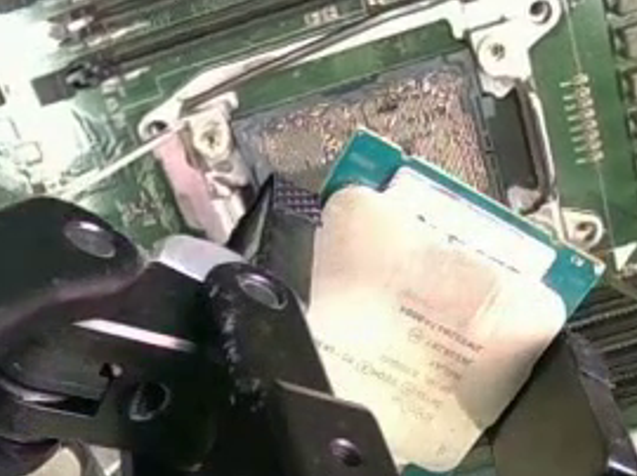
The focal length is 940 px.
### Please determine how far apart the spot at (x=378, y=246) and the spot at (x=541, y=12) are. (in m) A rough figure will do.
0.11

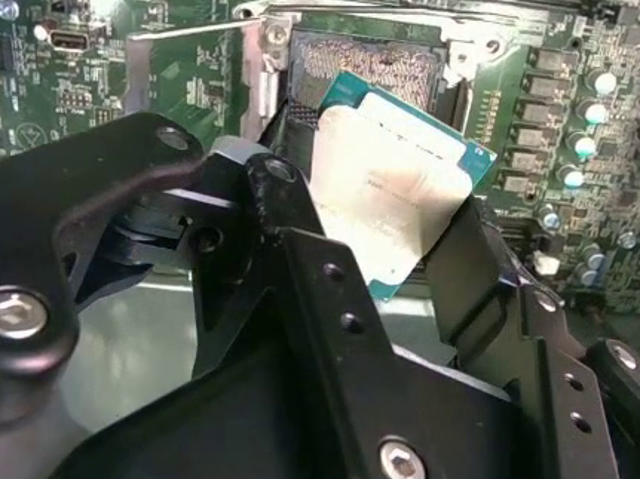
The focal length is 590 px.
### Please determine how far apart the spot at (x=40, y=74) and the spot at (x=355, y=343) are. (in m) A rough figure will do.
0.21

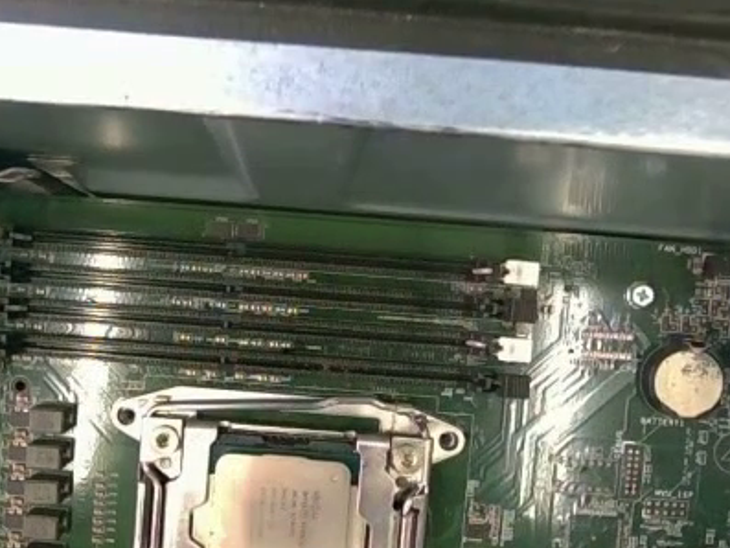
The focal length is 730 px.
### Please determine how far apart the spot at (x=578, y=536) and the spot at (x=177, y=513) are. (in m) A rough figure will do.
0.12

